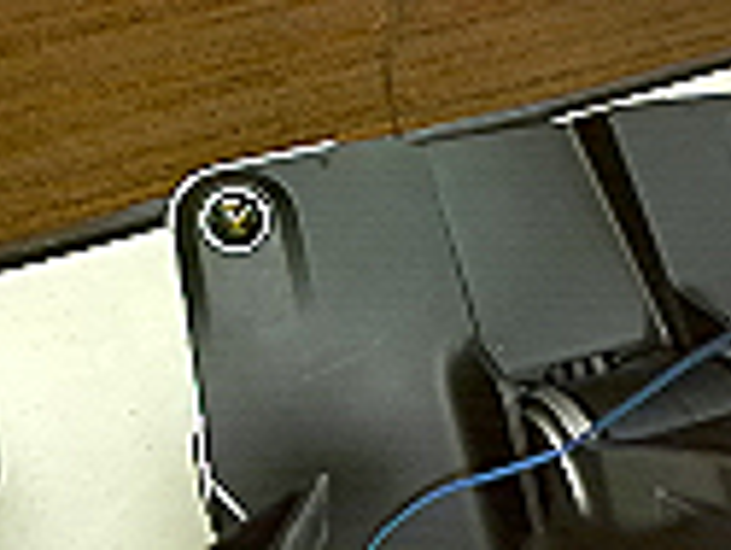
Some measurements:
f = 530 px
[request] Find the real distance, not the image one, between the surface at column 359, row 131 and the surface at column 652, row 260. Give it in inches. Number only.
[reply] 16.3
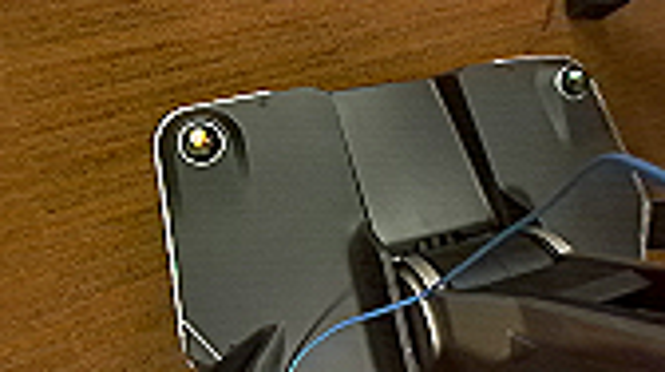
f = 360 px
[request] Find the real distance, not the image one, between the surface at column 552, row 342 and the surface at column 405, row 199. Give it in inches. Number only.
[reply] 11.0
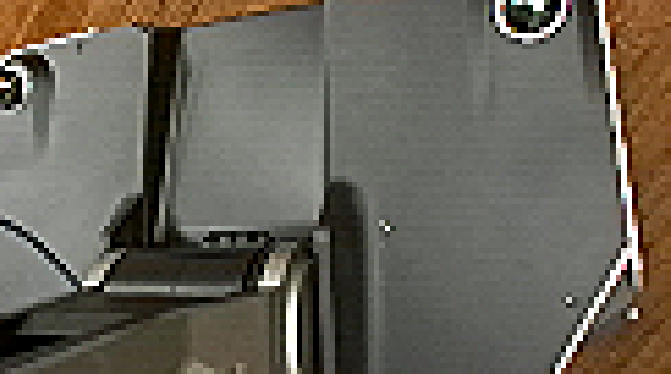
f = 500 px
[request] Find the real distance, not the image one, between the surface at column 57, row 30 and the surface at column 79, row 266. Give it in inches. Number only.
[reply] 21.3
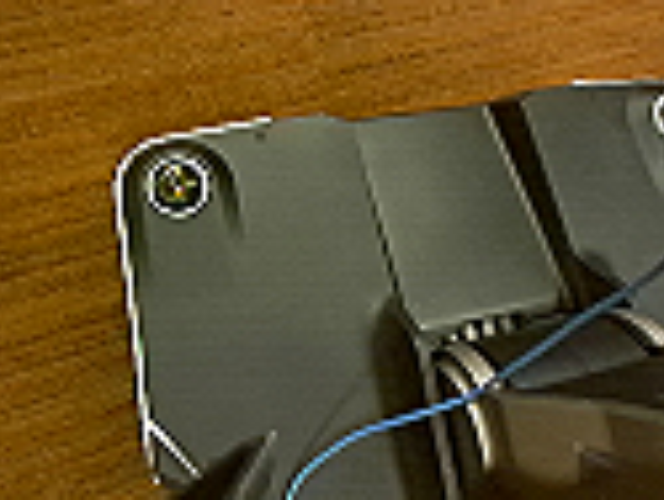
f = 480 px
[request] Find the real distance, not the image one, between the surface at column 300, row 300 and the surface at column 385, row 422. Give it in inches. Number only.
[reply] 4.9
